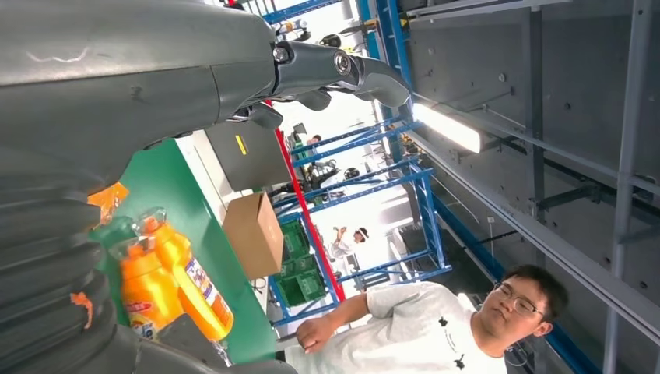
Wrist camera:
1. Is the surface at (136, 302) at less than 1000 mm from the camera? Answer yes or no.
yes
